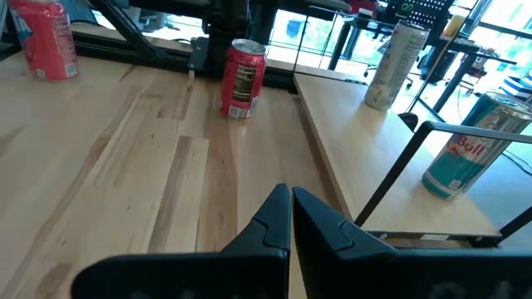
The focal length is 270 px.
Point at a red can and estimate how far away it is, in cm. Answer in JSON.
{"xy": [246, 52], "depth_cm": 40.0}
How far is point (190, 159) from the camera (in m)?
0.370
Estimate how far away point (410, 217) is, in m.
0.312
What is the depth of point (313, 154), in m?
0.447
